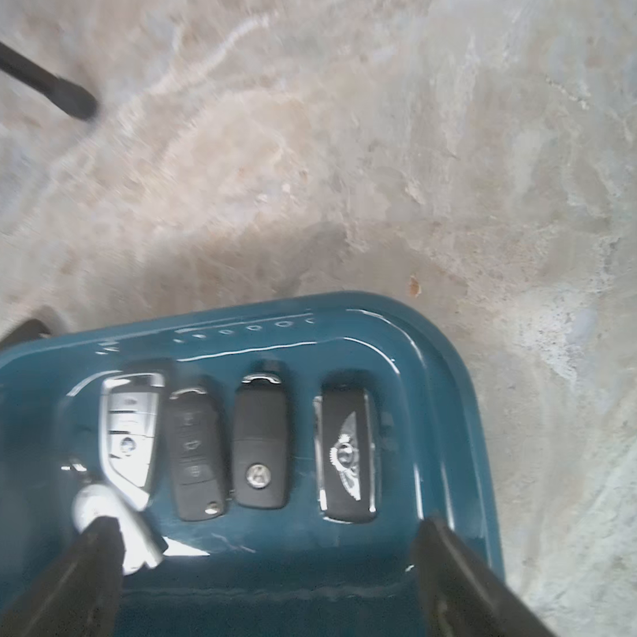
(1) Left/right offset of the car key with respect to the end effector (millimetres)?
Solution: Approximately 5 mm left.
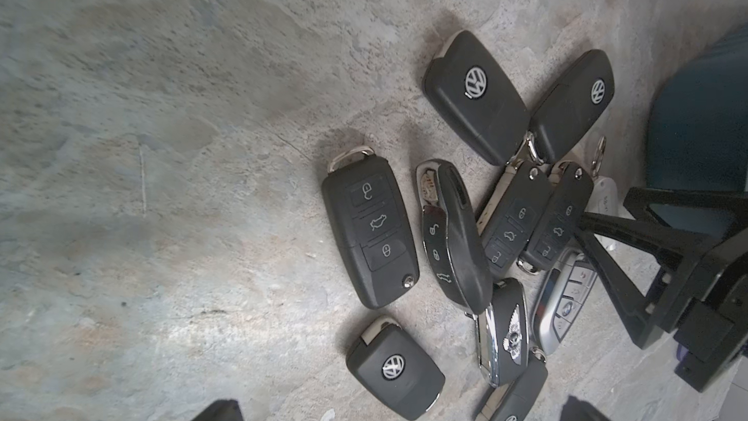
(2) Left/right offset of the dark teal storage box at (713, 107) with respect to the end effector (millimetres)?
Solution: Approximately 196 mm right.
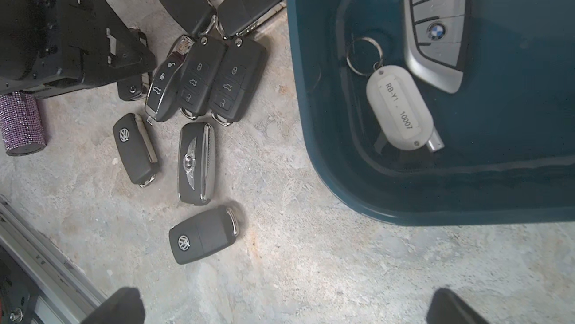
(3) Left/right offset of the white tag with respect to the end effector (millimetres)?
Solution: Approximately 74 mm right.
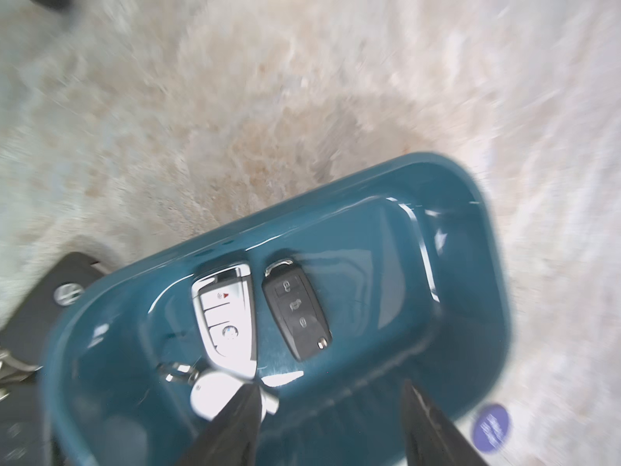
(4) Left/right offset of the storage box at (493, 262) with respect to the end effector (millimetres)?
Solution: Approximately 105 mm right.
